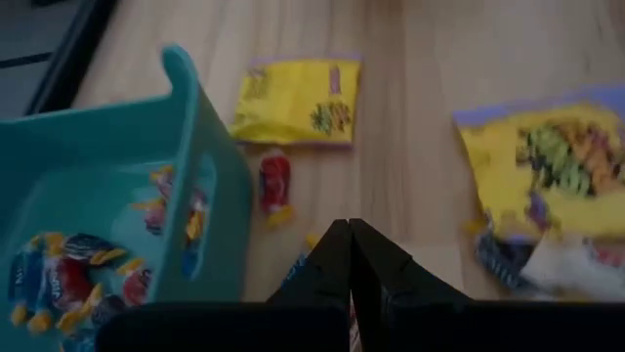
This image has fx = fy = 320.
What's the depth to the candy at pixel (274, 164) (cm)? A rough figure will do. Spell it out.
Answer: eighteen centimetres
